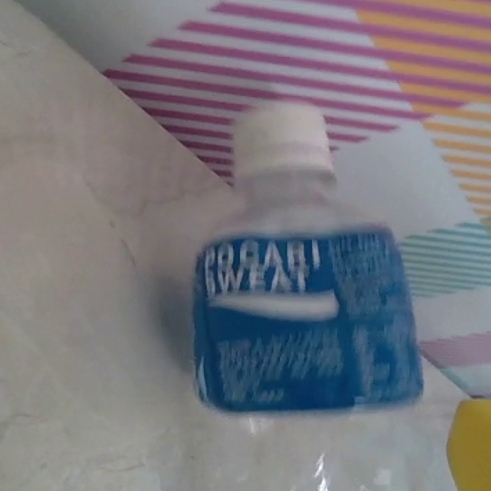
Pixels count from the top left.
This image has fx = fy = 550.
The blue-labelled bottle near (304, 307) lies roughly 6 cm from the fingertips.
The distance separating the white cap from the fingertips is 10 cm.
